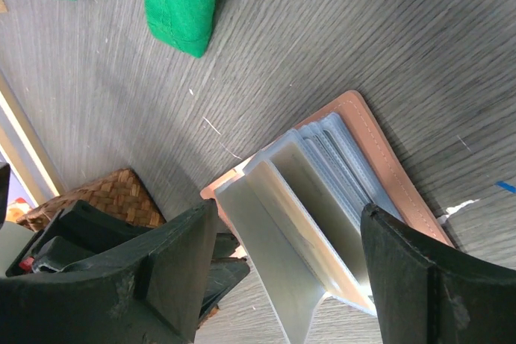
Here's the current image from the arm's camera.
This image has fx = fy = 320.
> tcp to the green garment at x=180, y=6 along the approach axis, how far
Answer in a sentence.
Counting only the direction the gripper points, the green garment at x=180, y=6 is ahead of the jaw tips by 2.7in.
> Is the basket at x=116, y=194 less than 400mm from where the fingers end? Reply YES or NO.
YES.
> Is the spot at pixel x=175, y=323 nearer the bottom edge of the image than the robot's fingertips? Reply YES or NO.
YES.
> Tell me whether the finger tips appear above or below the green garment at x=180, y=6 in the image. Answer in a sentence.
In the image, the finger tips are below the green garment at x=180, y=6.
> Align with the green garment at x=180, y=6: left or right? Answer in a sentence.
Relative to the gripper, the green garment at x=180, y=6 is on the left.
